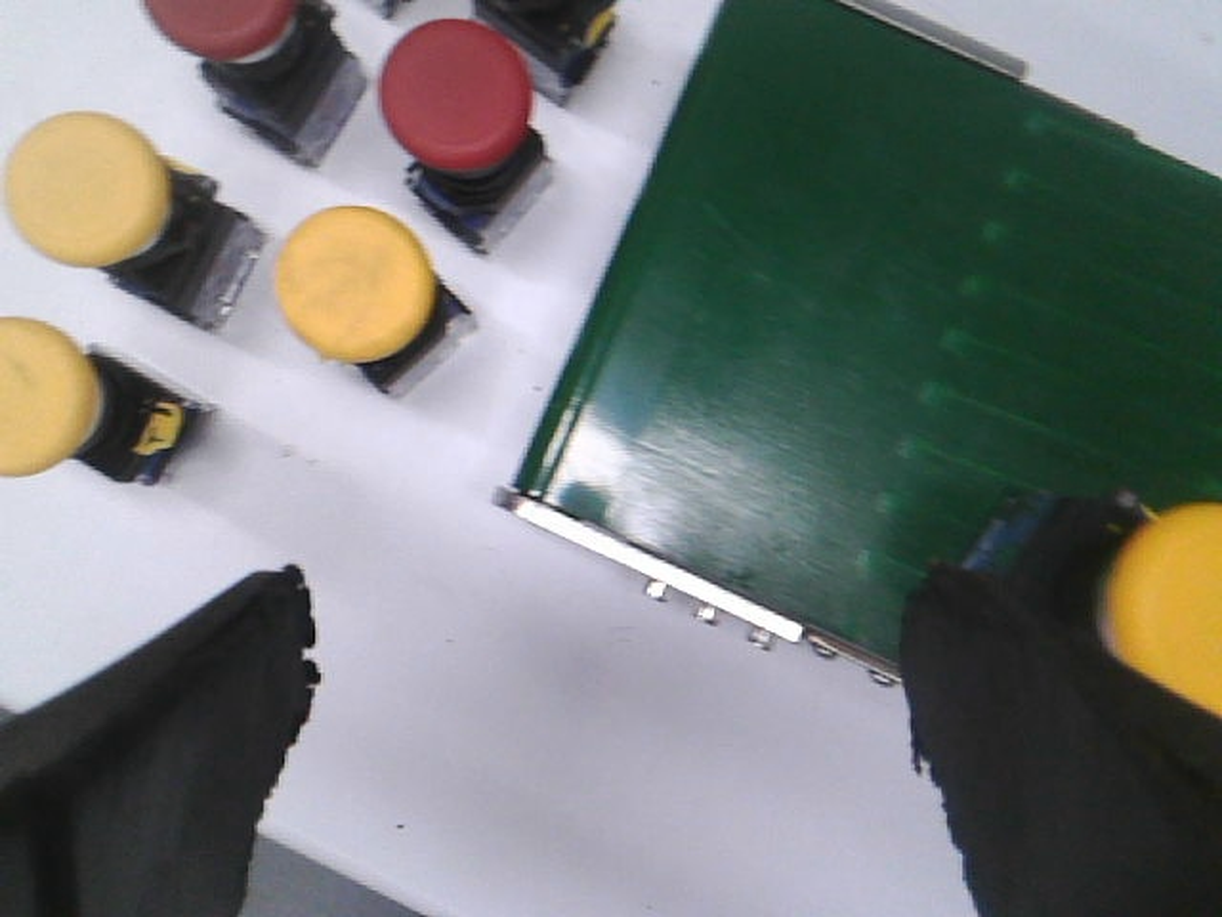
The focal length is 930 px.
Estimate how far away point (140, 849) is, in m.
0.074
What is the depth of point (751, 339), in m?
0.234
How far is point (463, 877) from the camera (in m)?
0.287
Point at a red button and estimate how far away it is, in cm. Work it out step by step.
Position in the image: (455, 81)
Opposite edges: (380, 95), (531, 95)
Apparent size = 531 - 380 = 151 px
Actual size ≈ 3.7 cm
Depth = focal length × actual size / apparent size = 930 × 3.7 / 151 = 22.8 cm
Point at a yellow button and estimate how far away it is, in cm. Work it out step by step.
Position in the image: (86, 182)
Opposite edges: (88, 113), (88, 266)
Apparent size = 266 - 113 = 153 px
Actual size ≈ 3.7 cm
Depth = focal length × actual size / apparent size = 930 × 3.7 / 153 = 22.5 cm
